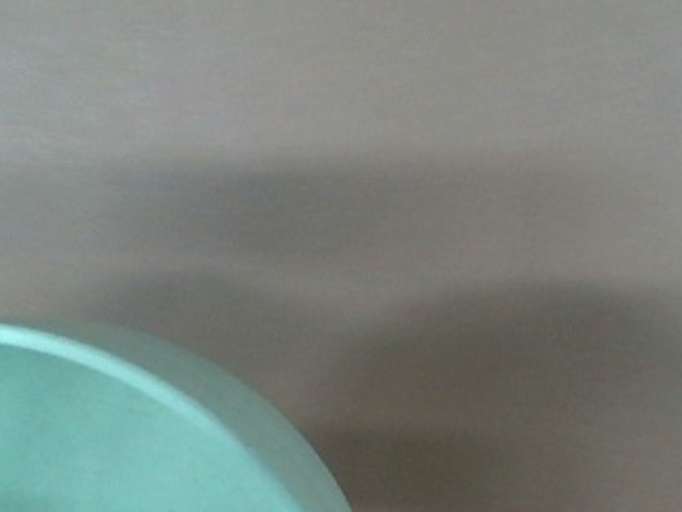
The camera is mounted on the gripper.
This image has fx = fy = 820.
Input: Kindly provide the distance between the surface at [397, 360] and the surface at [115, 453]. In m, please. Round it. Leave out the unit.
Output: 0.11
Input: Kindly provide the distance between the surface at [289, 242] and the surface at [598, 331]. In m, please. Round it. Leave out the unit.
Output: 0.10
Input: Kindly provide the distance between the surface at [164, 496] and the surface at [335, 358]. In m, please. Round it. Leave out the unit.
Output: 0.10
